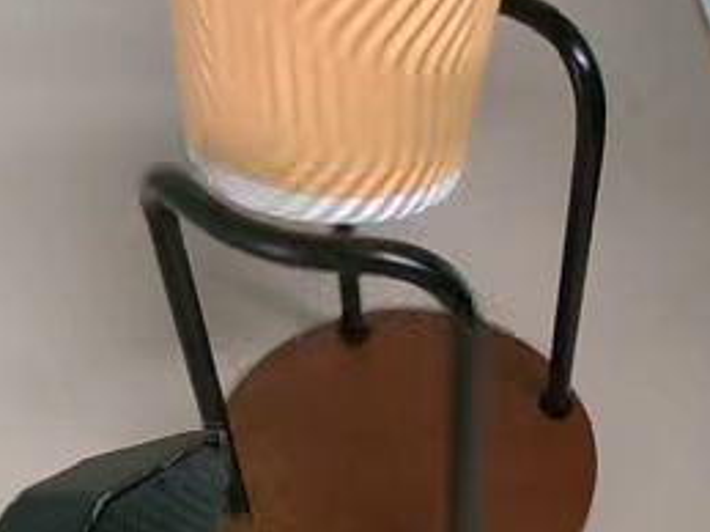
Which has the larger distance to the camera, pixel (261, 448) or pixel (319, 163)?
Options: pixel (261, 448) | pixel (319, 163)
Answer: pixel (261, 448)
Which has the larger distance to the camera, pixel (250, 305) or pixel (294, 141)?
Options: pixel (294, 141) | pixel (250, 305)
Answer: pixel (250, 305)
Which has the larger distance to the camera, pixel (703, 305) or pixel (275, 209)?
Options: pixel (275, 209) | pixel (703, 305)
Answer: pixel (703, 305)
